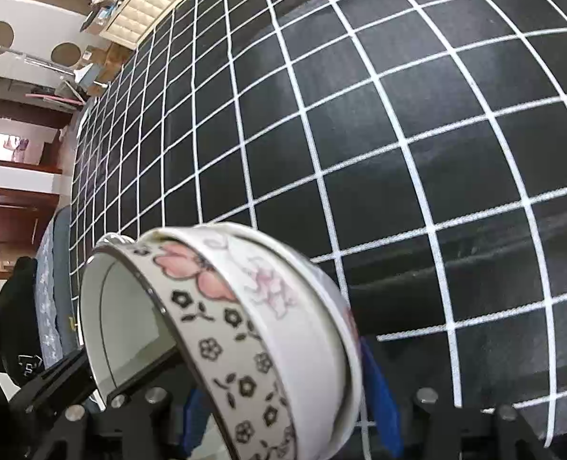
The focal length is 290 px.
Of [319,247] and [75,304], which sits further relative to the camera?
[75,304]

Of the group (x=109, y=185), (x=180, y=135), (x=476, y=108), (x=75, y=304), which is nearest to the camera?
(x=476, y=108)

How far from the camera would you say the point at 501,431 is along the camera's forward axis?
0.046 metres

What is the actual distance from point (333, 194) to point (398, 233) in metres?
0.040

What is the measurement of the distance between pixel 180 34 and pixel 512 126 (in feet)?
1.183

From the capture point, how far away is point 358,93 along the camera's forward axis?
0.147 metres

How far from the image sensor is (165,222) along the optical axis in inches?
9.22

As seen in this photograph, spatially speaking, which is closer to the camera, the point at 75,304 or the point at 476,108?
the point at 476,108

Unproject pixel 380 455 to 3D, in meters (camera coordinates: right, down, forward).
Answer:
(0.050, 0.115, 0.110)

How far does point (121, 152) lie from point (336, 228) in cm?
30.6

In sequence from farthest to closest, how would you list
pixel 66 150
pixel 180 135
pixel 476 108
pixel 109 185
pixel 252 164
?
pixel 66 150 → pixel 109 185 → pixel 180 135 → pixel 252 164 → pixel 476 108

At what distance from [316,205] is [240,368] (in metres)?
0.108

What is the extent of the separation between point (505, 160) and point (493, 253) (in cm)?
4.3

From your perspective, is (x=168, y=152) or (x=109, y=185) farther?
(x=109, y=185)

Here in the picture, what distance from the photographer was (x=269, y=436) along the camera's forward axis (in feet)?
0.192

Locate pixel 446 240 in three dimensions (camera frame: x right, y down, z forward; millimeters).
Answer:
(72, 3, 114)

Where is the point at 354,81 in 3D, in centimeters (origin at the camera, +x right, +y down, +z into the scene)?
(4.0, -8.7, 14.9)

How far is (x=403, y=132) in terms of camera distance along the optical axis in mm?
131

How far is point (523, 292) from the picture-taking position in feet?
0.296

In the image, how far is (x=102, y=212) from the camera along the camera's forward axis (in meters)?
0.334

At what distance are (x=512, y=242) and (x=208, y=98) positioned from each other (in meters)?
0.236

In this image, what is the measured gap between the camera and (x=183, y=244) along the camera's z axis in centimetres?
8.0

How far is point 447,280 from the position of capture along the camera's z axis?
0.365 feet
